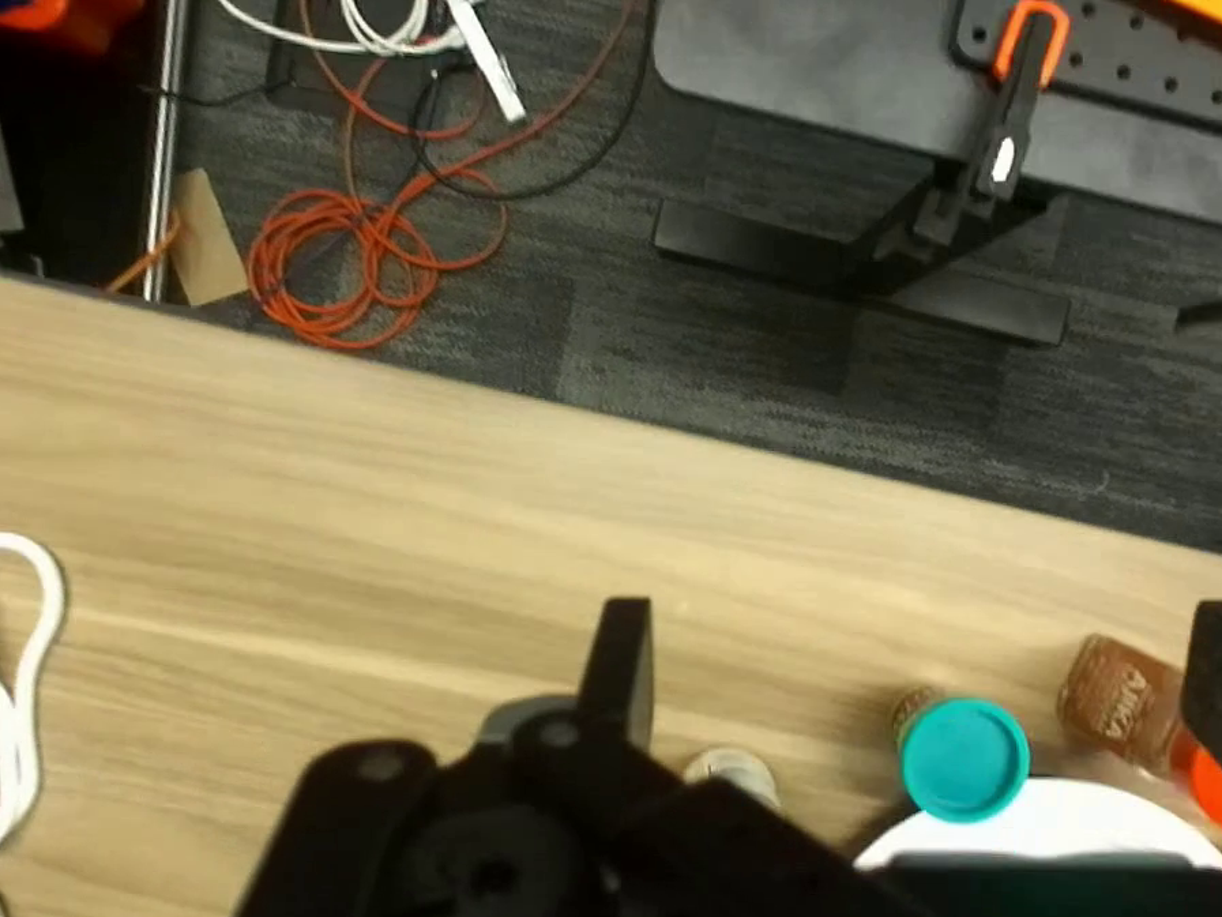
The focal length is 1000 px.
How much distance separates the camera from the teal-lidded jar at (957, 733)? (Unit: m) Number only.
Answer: 0.390
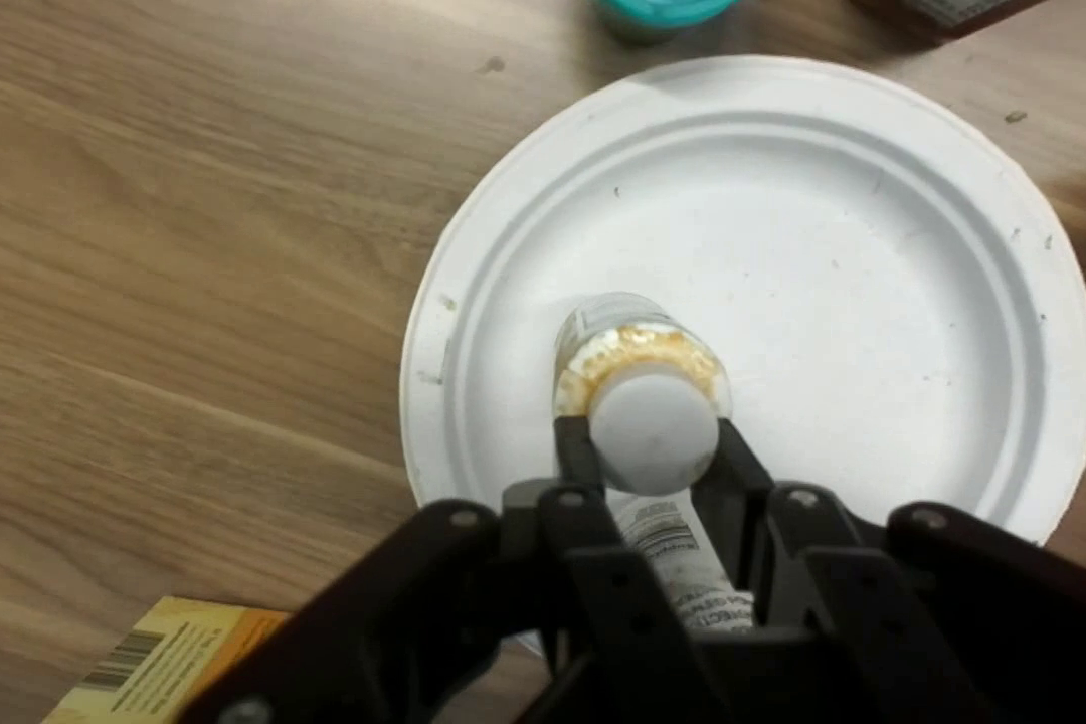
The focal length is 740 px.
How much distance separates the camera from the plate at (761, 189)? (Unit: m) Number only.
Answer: 0.239
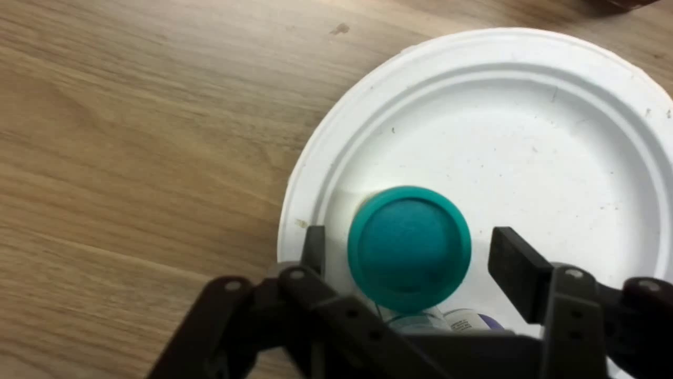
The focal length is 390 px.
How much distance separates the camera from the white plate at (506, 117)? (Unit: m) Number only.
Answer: 0.200
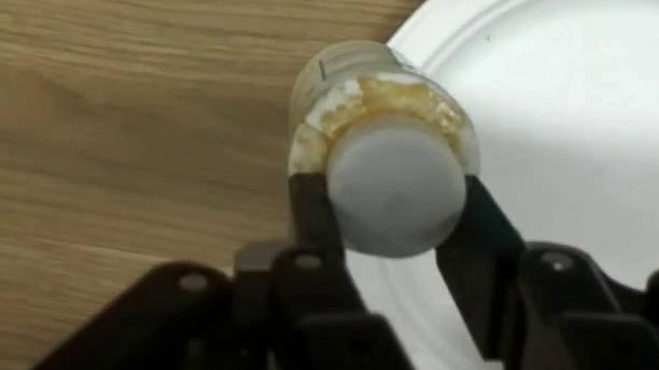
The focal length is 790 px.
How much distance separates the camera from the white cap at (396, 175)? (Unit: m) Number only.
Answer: 0.155
